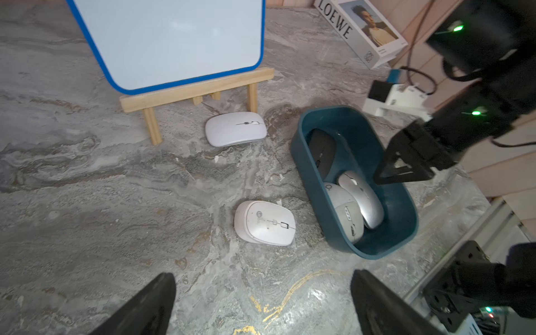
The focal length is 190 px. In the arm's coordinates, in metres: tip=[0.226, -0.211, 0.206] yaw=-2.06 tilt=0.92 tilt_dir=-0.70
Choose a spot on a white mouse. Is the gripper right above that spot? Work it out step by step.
White mouse: pixel (266, 223)
Going straight down, the gripper lands at: (227, 267)
Gap right in the image ≈ 0.049 m
Gap up in the image ≈ 0.053 m
Image right, in the arm's axes = (cos(yaw), sin(yaw)) = (cos(-2.06), sin(-2.06)) = (-0.470, -0.883)
Image up, in the arm's axes = (-sin(yaw), cos(yaw)) = (0.883, -0.470)
Move = gap right × image right + gap up × image up = 0.049 × (-0.470, -0.883) + 0.053 × (0.883, -0.470) = (0.024, -0.068) m
Goal = tip + move = (0.226, -0.211) + (0.024, -0.068) = (0.250, -0.279) m
Distance to move = √(0.024² + (-0.068)²) = 0.072 m
Lined up (within 0.02 m)? 0.072 ≥ 0.02, so no
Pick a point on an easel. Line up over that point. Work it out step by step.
Easel: pixel (196, 89)
Going straight down, the gripper lands at: (227, 267)
Gap right in the image ≈ -0.065 m
Gap up in the image ≈ 0.205 m
Image right, in the arm's axes = (cos(yaw), sin(yaw)) = (cos(-2.06), sin(-2.06)) = (-0.470, -0.883)
Image up, in the arm's axes = (-sin(yaw), cos(yaw)) = (0.883, -0.470)
Move = gap right × image right + gap up × image up = -0.065 × (-0.470, -0.883) + 0.205 × (0.883, -0.470) = (0.212, -0.039) m
Goal = tip + move = (0.226, -0.211) + (0.212, -0.039) = (0.438, -0.250) m
Distance to move = √(0.212² + (-0.039)²) = 0.216 m
Lined up already (within 0.02 m)? 0.216 ≥ 0.02, so no
